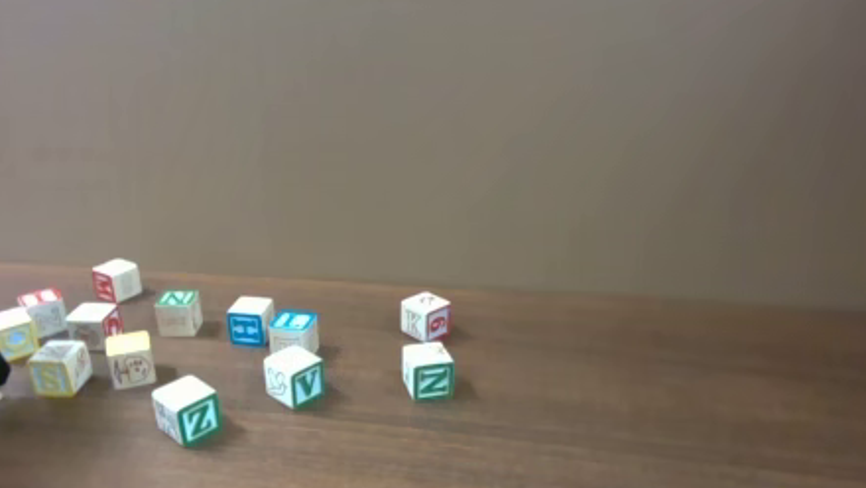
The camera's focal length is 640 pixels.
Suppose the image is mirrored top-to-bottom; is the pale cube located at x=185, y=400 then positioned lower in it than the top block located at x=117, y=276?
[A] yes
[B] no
B

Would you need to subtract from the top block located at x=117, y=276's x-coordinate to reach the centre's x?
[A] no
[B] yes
A

